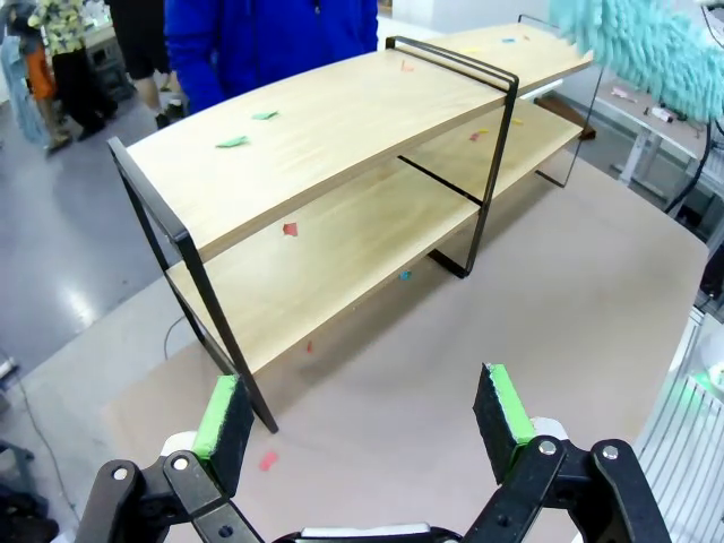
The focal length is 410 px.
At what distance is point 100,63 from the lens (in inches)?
102.38

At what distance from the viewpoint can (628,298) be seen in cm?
66.5

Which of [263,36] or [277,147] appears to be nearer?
[277,147]

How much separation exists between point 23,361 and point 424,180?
1801 mm

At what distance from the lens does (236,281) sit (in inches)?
19.01

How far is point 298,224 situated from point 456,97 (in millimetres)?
264

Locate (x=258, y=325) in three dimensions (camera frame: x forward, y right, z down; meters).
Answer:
(0.442, -0.114, 0.053)

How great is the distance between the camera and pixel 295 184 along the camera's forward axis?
0.311 meters

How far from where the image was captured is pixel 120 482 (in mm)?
77

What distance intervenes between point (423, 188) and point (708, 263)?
172.2 cm

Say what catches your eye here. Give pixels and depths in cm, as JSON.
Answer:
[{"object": "shelves", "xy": [338, 123], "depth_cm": 37.4}]

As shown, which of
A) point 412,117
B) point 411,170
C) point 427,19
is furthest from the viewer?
point 427,19

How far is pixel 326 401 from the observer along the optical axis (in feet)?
1.810

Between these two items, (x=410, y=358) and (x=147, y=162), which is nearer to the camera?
(x=147, y=162)

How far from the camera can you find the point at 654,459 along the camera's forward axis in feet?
1.933

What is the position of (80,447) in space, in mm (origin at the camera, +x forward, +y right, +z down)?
(1080, -955, 578)

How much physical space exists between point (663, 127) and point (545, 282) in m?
1.342

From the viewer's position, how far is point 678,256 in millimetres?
736
